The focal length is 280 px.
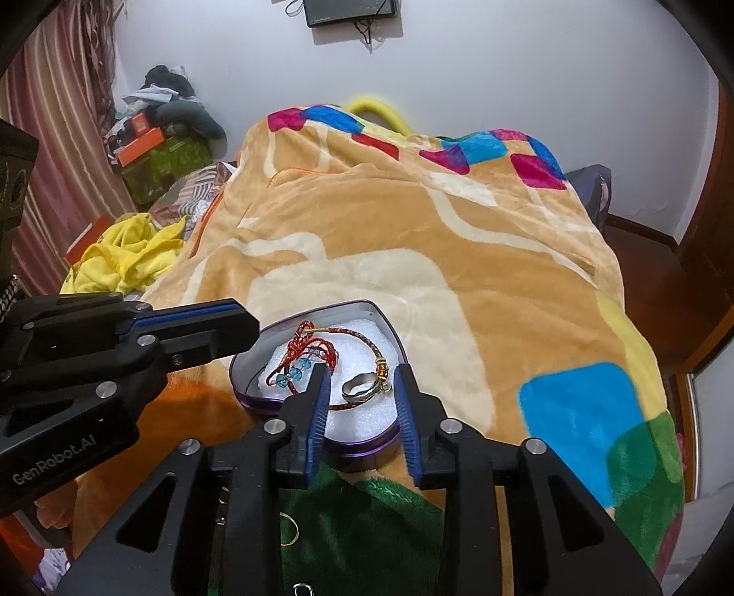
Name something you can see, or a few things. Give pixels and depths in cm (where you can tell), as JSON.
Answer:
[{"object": "orange blanket", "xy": [413, 229], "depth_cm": 24.4}, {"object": "red braided bracelet", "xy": [362, 337]}, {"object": "purple heart-shaped tin", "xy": [376, 316], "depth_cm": 17.1}, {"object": "silver ring", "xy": [362, 390]}, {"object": "yellow cloth", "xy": [123, 256], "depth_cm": 45.0}]

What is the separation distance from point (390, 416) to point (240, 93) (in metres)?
1.686

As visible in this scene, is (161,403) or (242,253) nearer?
(161,403)

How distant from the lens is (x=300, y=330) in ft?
0.568

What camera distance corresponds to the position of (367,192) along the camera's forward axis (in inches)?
10.78

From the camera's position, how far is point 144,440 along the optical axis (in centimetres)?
12.2

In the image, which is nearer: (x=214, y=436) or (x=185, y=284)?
(x=214, y=436)

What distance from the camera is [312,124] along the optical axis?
1.590ft

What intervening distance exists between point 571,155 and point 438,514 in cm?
155.5

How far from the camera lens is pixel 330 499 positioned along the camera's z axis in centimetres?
11.8

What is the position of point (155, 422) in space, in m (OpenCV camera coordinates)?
(-0.130, 0.077, 0.138)

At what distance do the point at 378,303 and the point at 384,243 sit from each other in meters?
0.059

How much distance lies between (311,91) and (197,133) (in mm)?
728

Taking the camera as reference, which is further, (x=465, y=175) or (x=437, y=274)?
(x=465, y=175)

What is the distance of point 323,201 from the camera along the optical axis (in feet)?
0.911

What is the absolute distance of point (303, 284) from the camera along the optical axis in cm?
23.4

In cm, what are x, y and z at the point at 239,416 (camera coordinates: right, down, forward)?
(-7.3, 7.0, 15.7)

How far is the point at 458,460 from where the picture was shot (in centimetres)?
6.1
